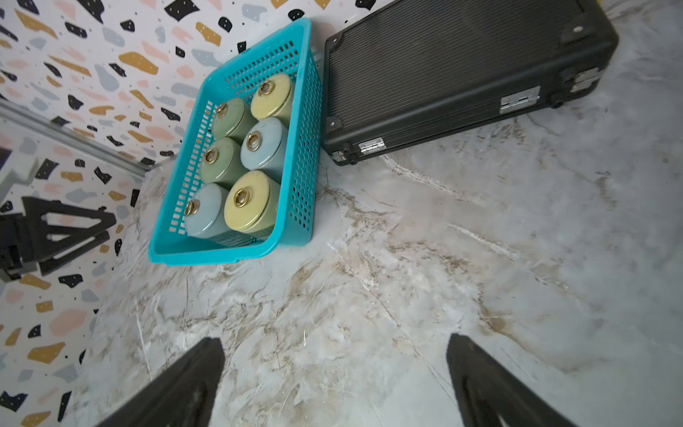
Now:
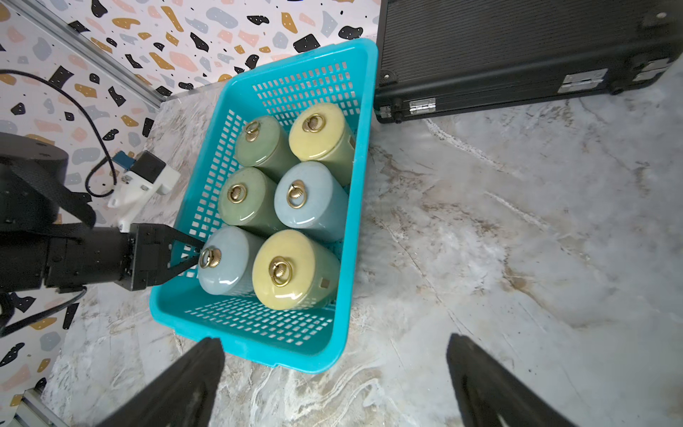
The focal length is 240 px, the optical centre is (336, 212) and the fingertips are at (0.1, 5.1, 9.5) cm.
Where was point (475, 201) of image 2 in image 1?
[440, 236]
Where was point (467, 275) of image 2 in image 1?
[442, 321]
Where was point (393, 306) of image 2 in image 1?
[371, 365]
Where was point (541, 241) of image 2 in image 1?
[513, 272]
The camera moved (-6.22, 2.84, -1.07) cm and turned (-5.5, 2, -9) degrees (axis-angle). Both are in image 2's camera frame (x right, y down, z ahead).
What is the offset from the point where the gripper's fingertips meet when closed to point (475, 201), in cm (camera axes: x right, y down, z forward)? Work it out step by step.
Match in image 1: (440, 236)
Lens distortion: small
With the camera's turn undone = (440, 236) rotated by (5.5, -2, 9) degrees = (426, 228)
Disparity in x = 426 - 475 = -49 px
Pixels from centre = 426 - 336 = 90 px
Depth = (focal length * move right - pixels from centre * move ahead) / disparity = (240 * (-6.22) - 90 * (-1.07)) / (-49) = (-1492.8 - (-96.3)) / (-49) = -1396.5 / (-49) = 28.5 cm
Right of the camera: about 16.7 cm
Down from the camera: about -1.1 cm
Offset = (right, down, depth) - fingertips = (16.7, -1.1, 28.5) - (0.1, 5.1, 9.5) = (16.6, -6.2, 19.0) cm
Would closing now pinch that exact spot? no
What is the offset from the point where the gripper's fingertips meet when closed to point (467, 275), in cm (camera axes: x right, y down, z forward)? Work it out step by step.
Match in image 1: (442, 321)
Lens distortion: small
With the camera's turn undone = (442, 321) rotated by (5.5, -2, 9) degrees = (413, 307)
Disparity in x = 413 - 467 = -54 px
Pixels from centre = 413 - 336 = 77 px
Depth = (focal length * move right - pixels from centre * move ahead) / disparity = (240 * (-6.22) - 77 * (-1.07)) / (-54) = (-1492.8 - (-82.39)) / (-54) = -1410.41 / (-54) = 26.1 cm
Right of the camera: about 14.3 cm
Down from the camera: about 6.5 cm
Offset = (right, down, depth) - fingertips = (14.3, 6.5, 26.1) - (0.1, 5.1, 9.5) = (14.2, 1.4, 16.6) cm
Would closing now pinch that exact spot? no
